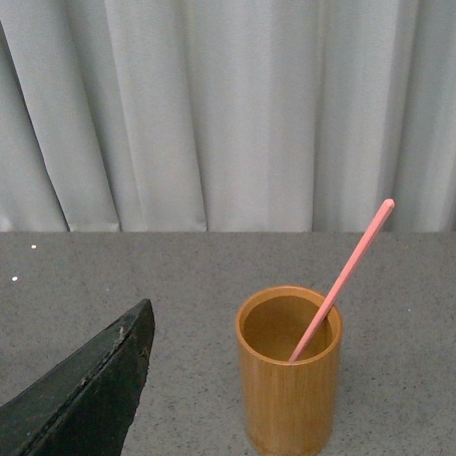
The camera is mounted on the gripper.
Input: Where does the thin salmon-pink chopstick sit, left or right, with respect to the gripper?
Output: right
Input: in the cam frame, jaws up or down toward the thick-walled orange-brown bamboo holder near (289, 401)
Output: down
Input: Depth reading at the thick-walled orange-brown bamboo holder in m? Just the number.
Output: 0.287
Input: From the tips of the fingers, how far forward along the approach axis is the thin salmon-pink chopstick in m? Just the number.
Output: 0.166
